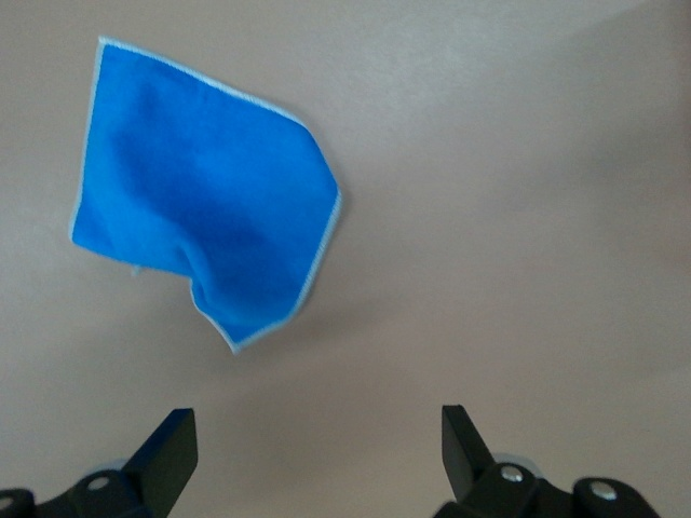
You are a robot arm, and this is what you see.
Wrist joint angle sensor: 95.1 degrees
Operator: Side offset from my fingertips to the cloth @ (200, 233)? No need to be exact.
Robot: 4 inches left
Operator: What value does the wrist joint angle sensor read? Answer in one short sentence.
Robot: The wrist joint angle sensor reads 95.1 degrees.
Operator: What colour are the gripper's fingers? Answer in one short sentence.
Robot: The gripper's fingers are black.
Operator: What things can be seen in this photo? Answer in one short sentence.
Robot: A blue cloth with a pale edge lies on a plain surface, with two black gripper fingers in view.
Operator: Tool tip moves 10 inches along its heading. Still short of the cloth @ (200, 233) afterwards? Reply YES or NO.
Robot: NO
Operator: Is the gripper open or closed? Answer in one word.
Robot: Open
